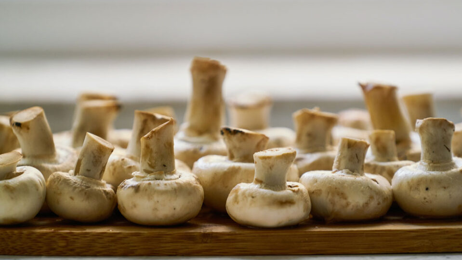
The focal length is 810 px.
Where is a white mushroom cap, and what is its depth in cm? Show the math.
Location: (160, 184)
Opposite edges: (160, 224), (161, 125)
Size in the image = sqrt((161 - 160)**2 + (224 - 125)**2) = 99 px
Real size ~ 4.3 cm
Distance = focal length * real size / size in the image = 810 * 4.3 / 99 = 35.2 cm
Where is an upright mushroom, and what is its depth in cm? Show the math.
Location: (202, 114)
Opposite edges: (191, 166), (210, 59)
Size in the image = sqrt((210 - 191)**2 + (166 - 59)**2) = 109 px
Real size ~ 5.8 cm
Distance = focal length * real size / size in the image = 810 * 5.8 / 109 = 43.1 cm
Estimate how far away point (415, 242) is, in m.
0.345
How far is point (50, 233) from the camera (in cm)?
34.3
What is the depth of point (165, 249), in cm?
34.2
